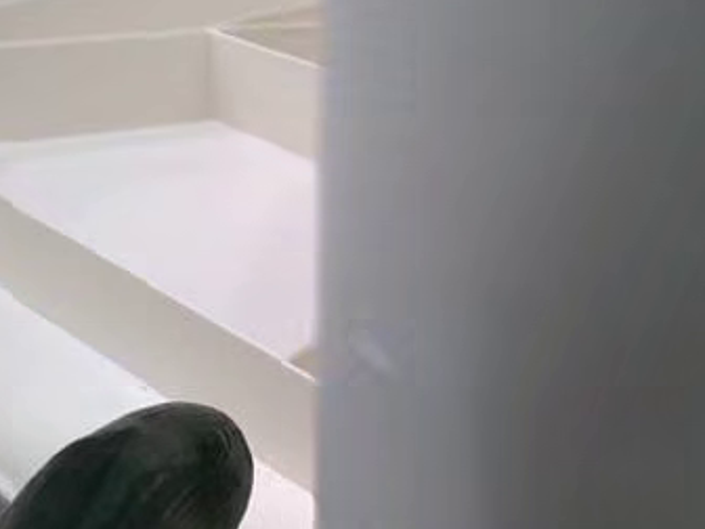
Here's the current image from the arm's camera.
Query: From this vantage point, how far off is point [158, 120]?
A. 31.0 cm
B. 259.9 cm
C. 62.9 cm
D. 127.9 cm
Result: A. 31.0 cm
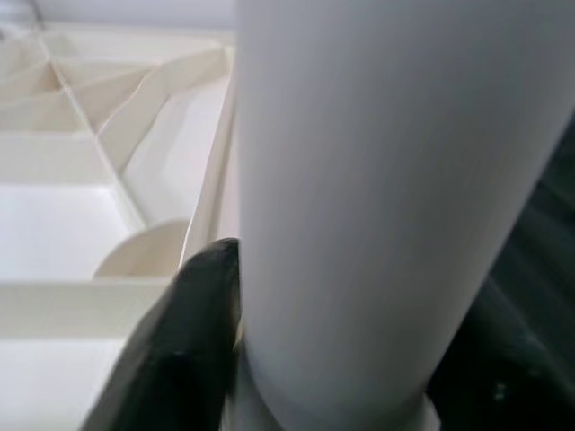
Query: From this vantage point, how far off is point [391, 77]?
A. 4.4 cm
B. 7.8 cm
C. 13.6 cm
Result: A. 4.4 cm
